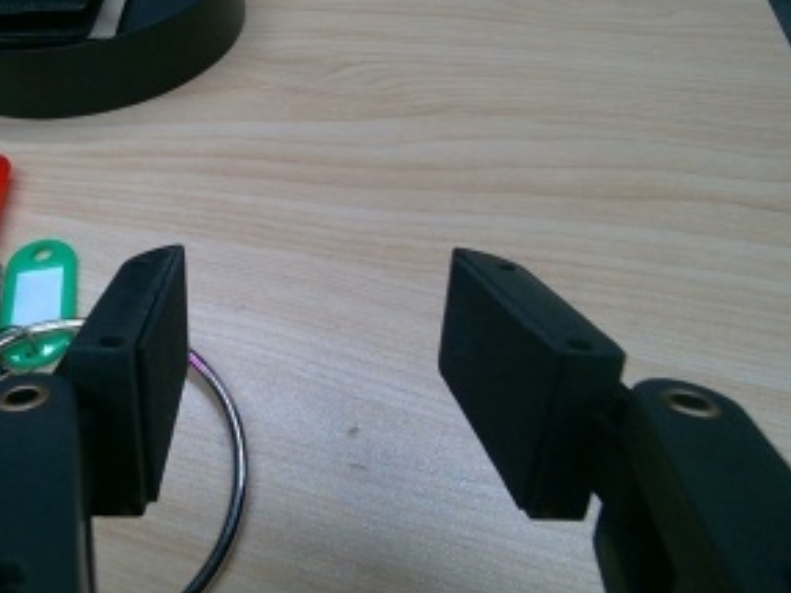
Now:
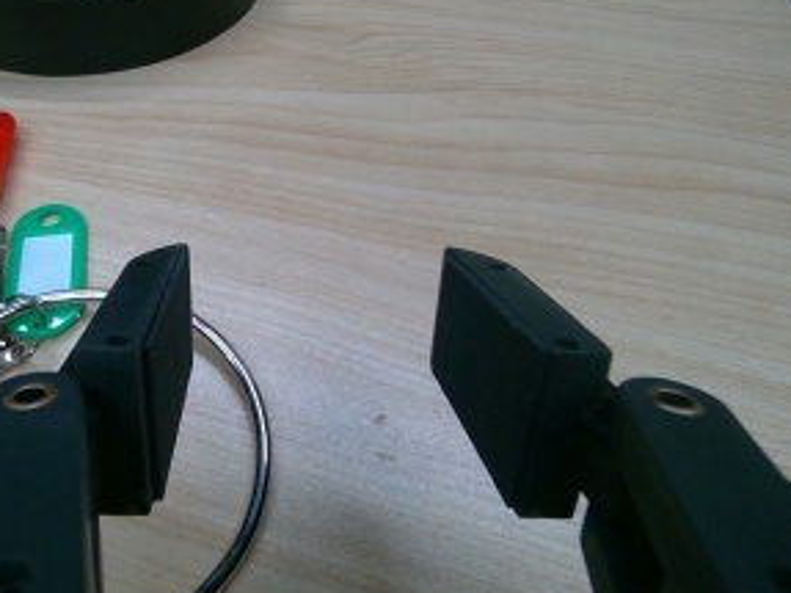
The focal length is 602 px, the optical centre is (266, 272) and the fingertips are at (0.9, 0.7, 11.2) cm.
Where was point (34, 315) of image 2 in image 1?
[26, 345]
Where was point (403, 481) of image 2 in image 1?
[375, 490]
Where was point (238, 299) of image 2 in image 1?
[218, 322]
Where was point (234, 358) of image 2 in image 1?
[212, 378]
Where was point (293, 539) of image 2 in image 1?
[269, 548]
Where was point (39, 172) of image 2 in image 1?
[33, 210]
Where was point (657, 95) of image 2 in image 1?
[624, 108]
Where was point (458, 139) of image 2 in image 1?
[430, 160]
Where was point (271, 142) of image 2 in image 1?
[251, 171]
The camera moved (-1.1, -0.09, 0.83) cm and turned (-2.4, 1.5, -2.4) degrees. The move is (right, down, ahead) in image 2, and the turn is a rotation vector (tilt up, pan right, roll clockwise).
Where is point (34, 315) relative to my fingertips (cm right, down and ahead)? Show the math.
In image 1: (26, 345)
Lens distortion: small
Without the rotation = (26, 345) rotated by (2.4, -1.5, 2.4) degrees = (6, 310)
Disparity in x = 6 - 34 = -28 px
Pixels from centre = 6 - 266 = -260 px
Depth = (focal length × move right - pixels from centre × move ahead) / disparity = (602 × (-1.1) - (-260) × 0.83) / (-28) = (-662.2 - (-215.8)) / (-28) = -446.4 / (-28) = 15.9 cm
Right of the camera = (x - centre x) × depth / focal length = (34 - 266) × 15.9 / 602 = -6.1 cm
Down from the camera = (y - centre y) × depth / focal length = (315 - 272) × 15.9 / 602 = 1.1 cm
Offset = (right, down, depth) - fingertips = (-6.1, 1.1, 15.9) - (0.9, 0.7, 11.2) = (-7.0, 0.4, 4.7) cm
Between the fingers? no
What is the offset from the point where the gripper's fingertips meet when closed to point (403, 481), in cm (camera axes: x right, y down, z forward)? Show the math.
In image 1: (375, 490)
Lens distortion: small
Without the rotation = (375, 490) rotated by (2.4, -1.5, 2.4) degrees = (349, 465)
Disparity in x = 349 - 403 = -54 px
Pixels from centre = 349 - 266 = 83 px
Depth = (focal length × move right - pixels from centre × move ahead) / disparity = (602 × (-1.1) - 83 × 0.83) / (-54) = (-662.2 - 68.89) / (-54) = -731.09 / (-54) = 13.5 cm
Right of the camera = (x - centre x) × depth / focal length = (403 - 266) × 13.5 / 602 = 3.1 cm
Down from the camera = (y - centre y) × depth / focal length = (481 - 272) × 13.5 / 602 = 4.7 cm
Offset = (right, down, depth) - fingertips = (3.1, 4.7, 13.5) - (0.9, 0.7, 11.2) = (2.2, 4.0, 2.3) cm
Between the fingers? no
